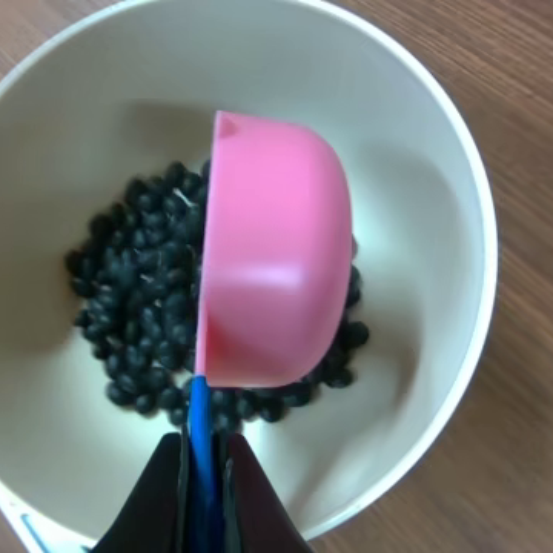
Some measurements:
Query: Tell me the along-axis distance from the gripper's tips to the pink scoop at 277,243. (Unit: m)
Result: ~0.028 m
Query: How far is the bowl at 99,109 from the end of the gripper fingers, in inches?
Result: ~5.5 in
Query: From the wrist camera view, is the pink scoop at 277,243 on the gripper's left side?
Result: Nope
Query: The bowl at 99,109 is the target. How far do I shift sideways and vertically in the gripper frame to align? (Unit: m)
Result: Left by 0.041 m / up by 0.050 m
